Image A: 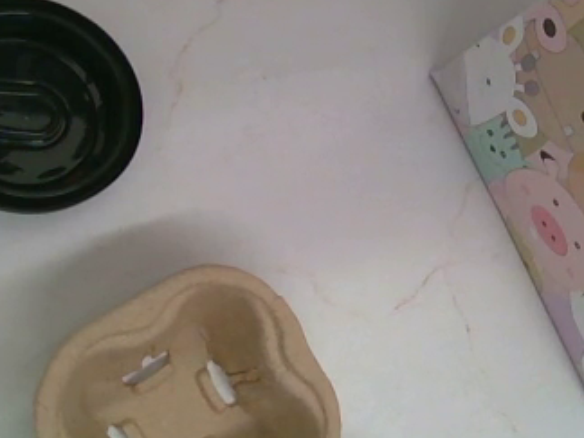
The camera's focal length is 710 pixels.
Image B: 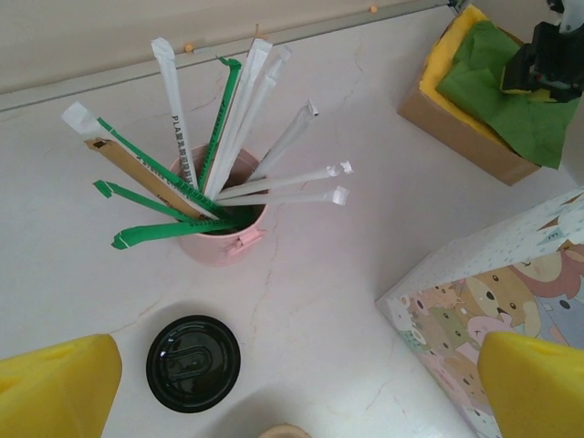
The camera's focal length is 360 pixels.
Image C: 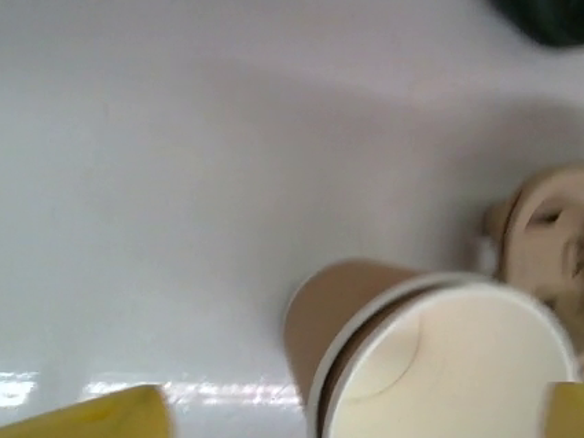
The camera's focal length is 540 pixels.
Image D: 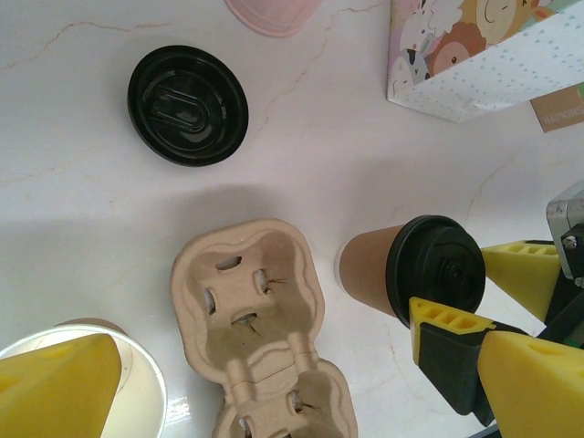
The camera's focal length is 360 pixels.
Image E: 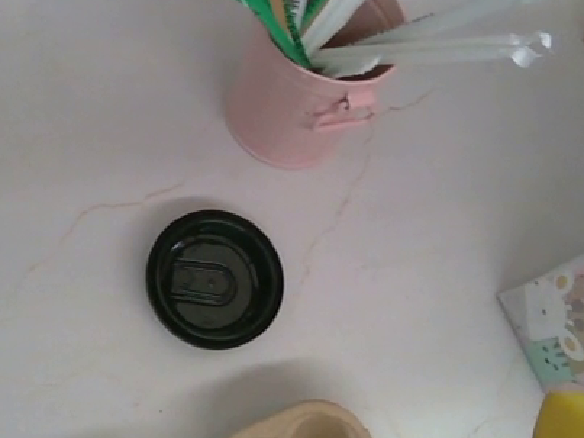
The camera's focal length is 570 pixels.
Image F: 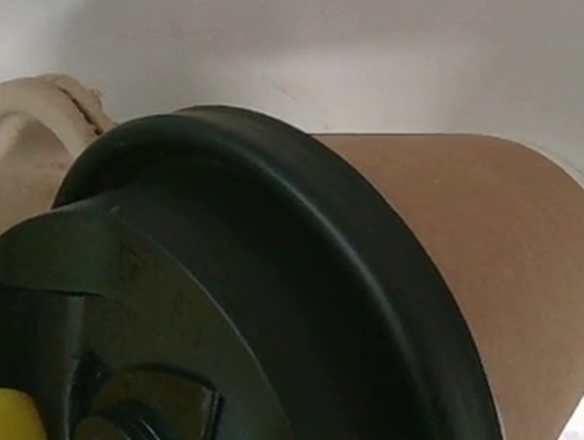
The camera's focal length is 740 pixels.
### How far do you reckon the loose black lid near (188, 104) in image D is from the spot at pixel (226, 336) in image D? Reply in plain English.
A string stretched from the loose black lid near (188, 104) in image D to the spot at pixel (226, 336) in image D would measure 18.1cm.

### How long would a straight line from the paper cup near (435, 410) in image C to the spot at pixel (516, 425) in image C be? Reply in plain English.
The paper cup near (435, 410) in image C and the spot at pixel (516, 425) in image C sit about 3.5cm from each other.

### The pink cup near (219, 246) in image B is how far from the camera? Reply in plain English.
Looking through the camera, the pink cup near (219, 246) in image B is about 32.7cm away.

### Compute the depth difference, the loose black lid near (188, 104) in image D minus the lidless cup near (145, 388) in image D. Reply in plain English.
The distance from the camera to the loose black lid near (188, 104) in image D exceeds that to the lidless cup near (145, 388) in image D by 7.5cm.

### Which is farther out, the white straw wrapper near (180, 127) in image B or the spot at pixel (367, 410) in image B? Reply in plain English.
Comparing the spot at pixel (367, 410) in image B and the white straw wrapper near (180, 127) in image B, the more distant object is the spot at pixel (367, 410) in image B.

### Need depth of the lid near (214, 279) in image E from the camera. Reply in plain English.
The lid near (214, 279) in image E lies at roughly 37.3cm from the camera.

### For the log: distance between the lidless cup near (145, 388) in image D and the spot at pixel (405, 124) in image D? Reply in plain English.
The real-world distance between the lidless cup near (145, 388) in image D and the spot at pixel (405, 124) in image D is approximately 34.2cm.

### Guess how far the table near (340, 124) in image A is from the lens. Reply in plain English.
The z-distance from the camera to the table near (340, 124) in image A is 36.1cm.

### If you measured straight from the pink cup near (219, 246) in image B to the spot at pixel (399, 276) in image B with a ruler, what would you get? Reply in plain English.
Taking depth into account, the pink cup near (219, 246) in image B and the spot at pixel (399, 276) in image B are 24.0cm apart.

